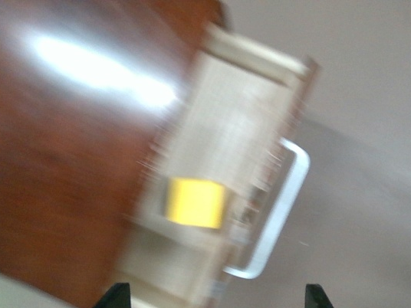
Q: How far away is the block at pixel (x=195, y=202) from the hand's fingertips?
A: 183 millimetres
